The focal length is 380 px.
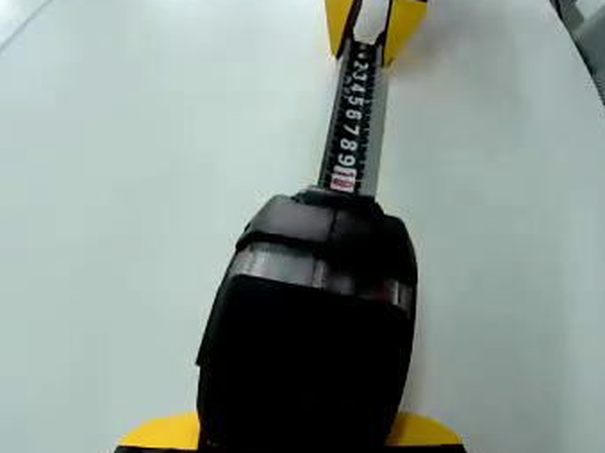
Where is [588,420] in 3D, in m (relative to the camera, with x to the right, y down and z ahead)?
(0.146, 0.097, 0.131)

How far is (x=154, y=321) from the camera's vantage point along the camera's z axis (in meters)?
0.160

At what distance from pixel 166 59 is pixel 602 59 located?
39.3cm

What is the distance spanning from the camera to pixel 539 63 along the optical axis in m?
0.245

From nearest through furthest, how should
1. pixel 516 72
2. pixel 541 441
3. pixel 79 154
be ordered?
pixel 541 441, pixel 79 154, pixel 516 72

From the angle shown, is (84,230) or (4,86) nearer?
(84,230)

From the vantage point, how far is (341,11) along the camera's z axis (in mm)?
202

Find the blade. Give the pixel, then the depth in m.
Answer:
[352,127], 0.191 m

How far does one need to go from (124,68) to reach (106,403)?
0.751 ft

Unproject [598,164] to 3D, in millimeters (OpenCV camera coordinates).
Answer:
(204, -45, 198)

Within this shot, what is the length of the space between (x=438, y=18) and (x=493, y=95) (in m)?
0.096

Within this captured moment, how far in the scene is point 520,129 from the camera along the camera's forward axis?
0.687ft

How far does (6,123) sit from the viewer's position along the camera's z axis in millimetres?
228

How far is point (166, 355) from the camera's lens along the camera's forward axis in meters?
0.153

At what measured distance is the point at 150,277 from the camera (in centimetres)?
17.0

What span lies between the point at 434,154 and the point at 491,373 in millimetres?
120

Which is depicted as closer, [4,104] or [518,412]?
[518,412]

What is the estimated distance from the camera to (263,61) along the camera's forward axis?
0.779 feet
